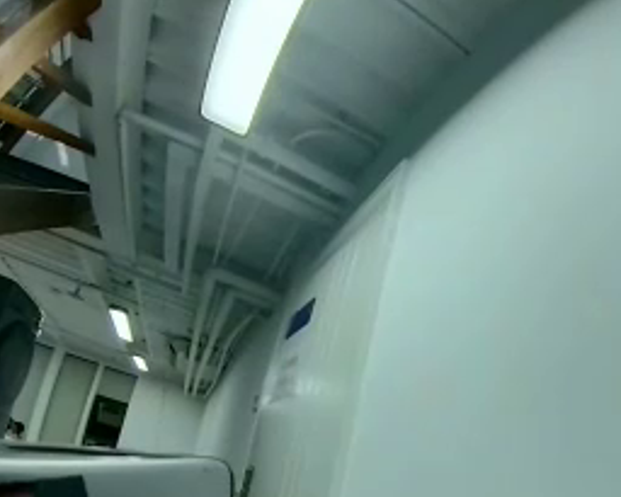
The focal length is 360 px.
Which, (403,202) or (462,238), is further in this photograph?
(403,202)

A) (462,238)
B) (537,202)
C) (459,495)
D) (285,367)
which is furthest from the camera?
(285,367)

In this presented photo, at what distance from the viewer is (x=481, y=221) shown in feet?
2.080

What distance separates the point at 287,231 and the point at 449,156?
992 mm

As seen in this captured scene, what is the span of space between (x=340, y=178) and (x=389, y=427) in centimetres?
118.5

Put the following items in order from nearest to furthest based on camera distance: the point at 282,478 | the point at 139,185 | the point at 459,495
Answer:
the point at 459,495, the point at 282,478, the point at 139,185

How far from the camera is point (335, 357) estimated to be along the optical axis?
3.236 feet

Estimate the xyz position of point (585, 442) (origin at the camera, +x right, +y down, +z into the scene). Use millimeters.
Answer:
(248, 166, 237)

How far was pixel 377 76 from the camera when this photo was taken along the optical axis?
4.155 feet

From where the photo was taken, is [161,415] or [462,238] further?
[161,415]

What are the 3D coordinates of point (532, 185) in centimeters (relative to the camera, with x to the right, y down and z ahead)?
(34.7, -12.3, 54.4)

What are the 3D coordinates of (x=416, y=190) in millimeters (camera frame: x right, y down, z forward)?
(292, -176, 1060)

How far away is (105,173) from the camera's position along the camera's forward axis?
1.692 m

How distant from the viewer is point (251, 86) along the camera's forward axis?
3.634ft

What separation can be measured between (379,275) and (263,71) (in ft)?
2.126

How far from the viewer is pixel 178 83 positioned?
4.927ft

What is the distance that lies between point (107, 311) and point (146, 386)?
1.198 meters

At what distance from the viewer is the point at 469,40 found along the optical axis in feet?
3.523

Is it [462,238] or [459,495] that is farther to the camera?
[462,238]

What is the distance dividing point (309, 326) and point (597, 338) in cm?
119.0

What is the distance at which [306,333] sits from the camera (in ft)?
4.614

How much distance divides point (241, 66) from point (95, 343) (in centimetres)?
332.7

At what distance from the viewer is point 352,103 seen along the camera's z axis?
4.475 ft
